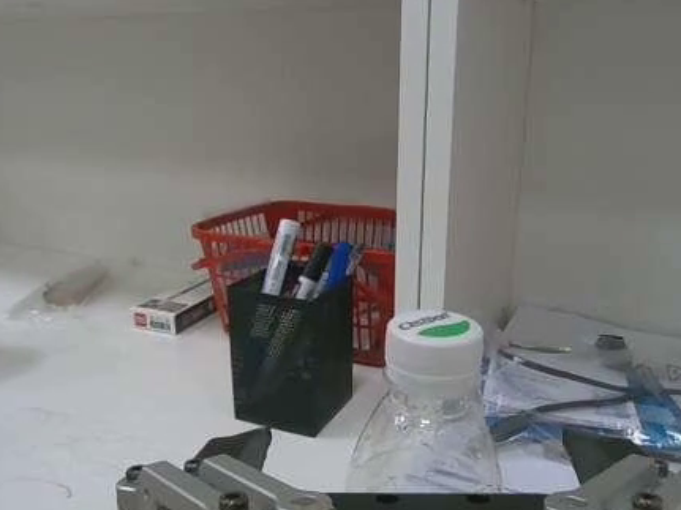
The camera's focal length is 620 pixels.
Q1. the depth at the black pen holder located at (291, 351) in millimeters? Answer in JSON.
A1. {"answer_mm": 449}

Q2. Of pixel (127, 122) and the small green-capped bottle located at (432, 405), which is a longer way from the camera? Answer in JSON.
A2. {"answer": "pixel (127, 122)"}

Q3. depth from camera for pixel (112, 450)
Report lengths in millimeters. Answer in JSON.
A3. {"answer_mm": 450}

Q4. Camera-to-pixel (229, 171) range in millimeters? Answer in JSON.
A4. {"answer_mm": 798}

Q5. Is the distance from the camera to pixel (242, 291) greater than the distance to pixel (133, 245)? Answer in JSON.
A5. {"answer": false}

